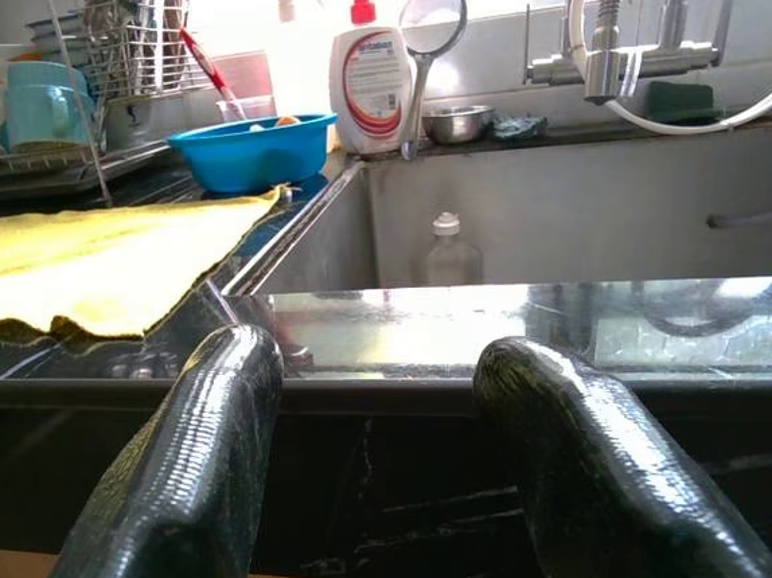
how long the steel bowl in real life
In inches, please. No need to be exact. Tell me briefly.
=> I'd guess 3 in.
